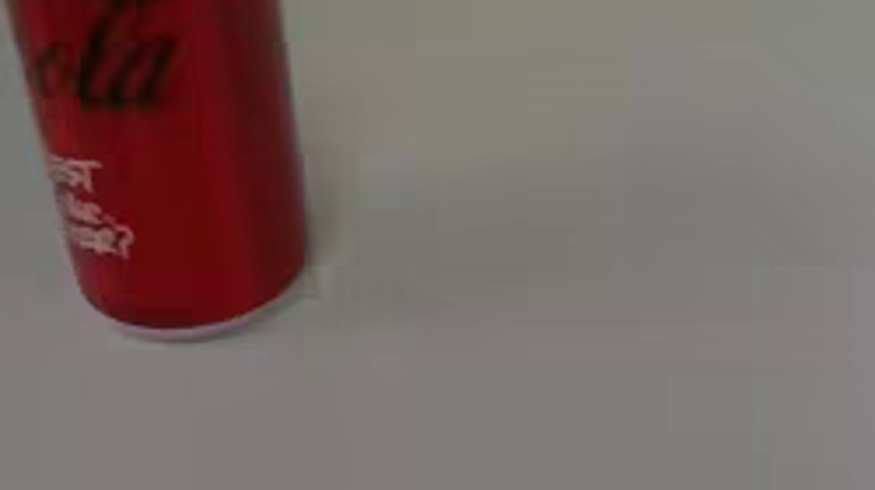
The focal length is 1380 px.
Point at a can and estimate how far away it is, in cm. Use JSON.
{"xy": [141, 61], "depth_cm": 24.7}
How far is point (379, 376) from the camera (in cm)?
28.0
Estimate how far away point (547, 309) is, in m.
0.295
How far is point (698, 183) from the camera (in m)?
0.333
